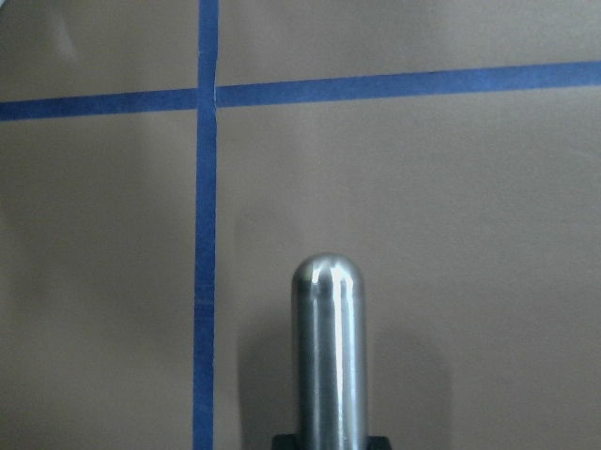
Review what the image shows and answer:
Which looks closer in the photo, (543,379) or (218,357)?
(543,379)

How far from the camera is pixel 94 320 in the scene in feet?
0.674

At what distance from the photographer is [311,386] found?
0.138 metres

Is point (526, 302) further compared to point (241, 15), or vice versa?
point (241, 15)

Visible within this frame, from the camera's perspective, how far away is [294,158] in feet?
0.626

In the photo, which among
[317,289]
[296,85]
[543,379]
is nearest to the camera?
[317,289]

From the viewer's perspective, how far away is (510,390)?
0.169m

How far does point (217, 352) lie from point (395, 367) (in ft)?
0.253

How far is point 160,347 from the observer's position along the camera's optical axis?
0.651ft

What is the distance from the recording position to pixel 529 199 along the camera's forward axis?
17.2 cm

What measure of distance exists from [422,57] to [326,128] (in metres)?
0.049

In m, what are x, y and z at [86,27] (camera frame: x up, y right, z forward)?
(0.099, -0.105, 0.214)

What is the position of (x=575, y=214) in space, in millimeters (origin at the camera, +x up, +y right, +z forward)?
(5, 106, 168)

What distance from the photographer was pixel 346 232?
18.5 cm

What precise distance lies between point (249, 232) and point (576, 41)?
15.3cm

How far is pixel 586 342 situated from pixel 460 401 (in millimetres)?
52

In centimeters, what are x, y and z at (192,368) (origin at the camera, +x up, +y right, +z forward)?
(-6.3, -4.8, 19.5)

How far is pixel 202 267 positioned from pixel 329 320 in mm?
79

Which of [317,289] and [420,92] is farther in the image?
[420,92]

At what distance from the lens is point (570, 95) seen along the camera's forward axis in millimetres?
170

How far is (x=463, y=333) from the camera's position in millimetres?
174

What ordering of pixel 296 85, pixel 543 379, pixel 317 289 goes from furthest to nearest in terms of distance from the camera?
1. pixel 296 85
2. pixel 543 379
3. pixel 317 289

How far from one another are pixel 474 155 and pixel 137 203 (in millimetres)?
150
